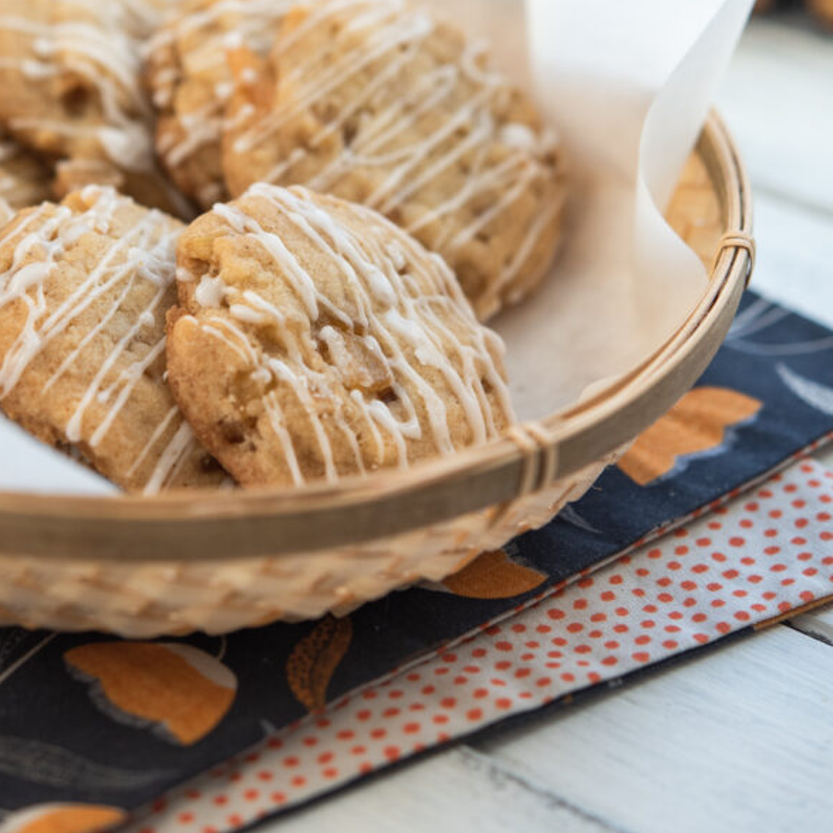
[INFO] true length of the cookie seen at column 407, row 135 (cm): 7
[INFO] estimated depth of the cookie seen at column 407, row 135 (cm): 50
